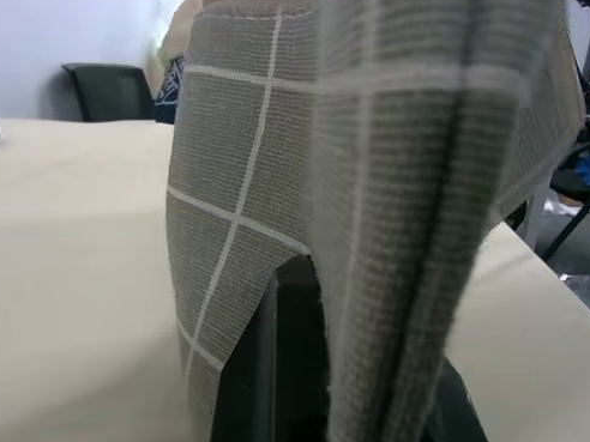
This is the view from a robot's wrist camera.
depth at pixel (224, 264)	10.5 cm
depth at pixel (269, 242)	10.0 cm
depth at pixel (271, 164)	10.3 cm
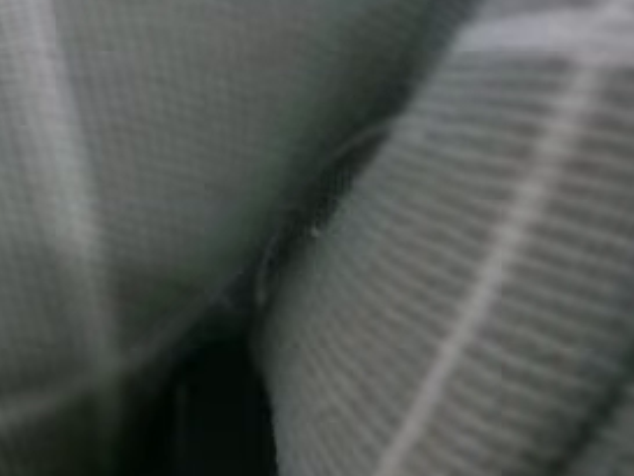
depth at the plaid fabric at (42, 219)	6.3 cm
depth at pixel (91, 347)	6.7 cm
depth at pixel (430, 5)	7.1 cm
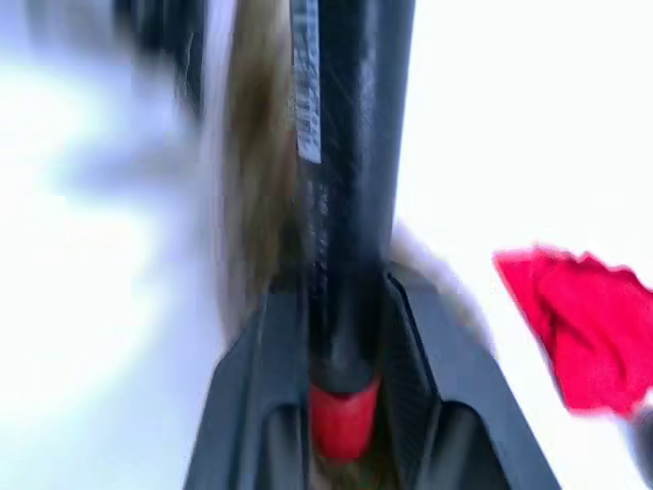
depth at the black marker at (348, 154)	6.8 cm
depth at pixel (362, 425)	10.0 cm
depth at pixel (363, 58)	6.1 cm
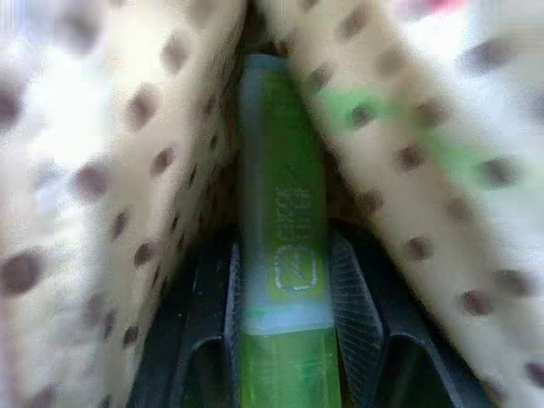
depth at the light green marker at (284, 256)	8.2 cm
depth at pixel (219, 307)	6.1 cm
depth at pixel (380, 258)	7.2 cm
